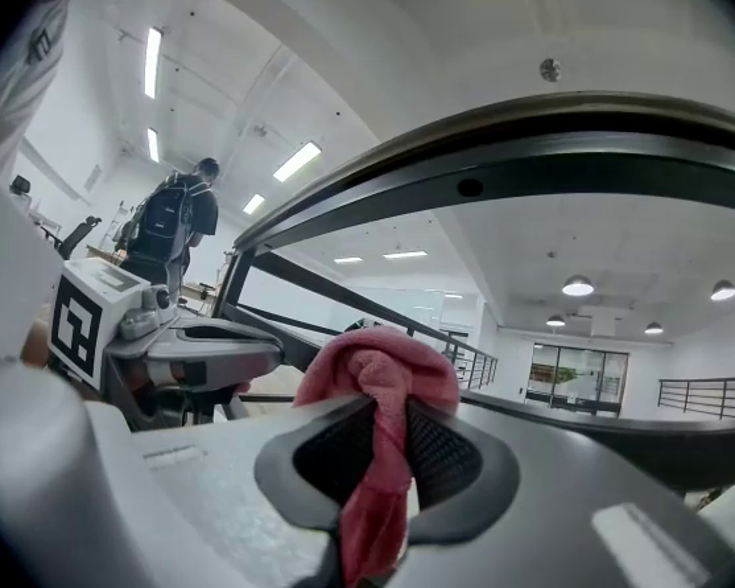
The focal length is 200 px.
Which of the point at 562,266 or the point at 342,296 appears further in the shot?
the point at 562,266

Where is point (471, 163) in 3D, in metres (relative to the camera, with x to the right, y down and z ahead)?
(0.077, -0.100, 0.122)

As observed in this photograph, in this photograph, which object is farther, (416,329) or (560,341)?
(560,341)

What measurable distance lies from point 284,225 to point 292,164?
2.86 metres

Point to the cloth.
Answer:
[391, 420]

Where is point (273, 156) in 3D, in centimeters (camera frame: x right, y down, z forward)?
(-179.5, -251.9, 315.4)

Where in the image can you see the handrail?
(583, 149)

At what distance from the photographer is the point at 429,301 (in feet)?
15.75

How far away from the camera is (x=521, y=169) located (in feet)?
0.34

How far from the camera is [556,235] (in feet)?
7.02

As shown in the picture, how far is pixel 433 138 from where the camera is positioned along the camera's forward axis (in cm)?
14.0

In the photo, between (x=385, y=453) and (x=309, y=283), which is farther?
(x=309, y=283)

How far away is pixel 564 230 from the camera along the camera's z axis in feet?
6.53

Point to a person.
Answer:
(168, 222)

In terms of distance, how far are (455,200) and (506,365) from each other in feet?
23.03

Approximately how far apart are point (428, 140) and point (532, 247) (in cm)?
364.9

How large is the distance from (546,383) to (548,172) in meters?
7.31

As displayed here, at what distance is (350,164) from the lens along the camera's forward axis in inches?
8.66

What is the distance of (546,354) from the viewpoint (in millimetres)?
4559

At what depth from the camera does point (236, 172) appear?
3.68m
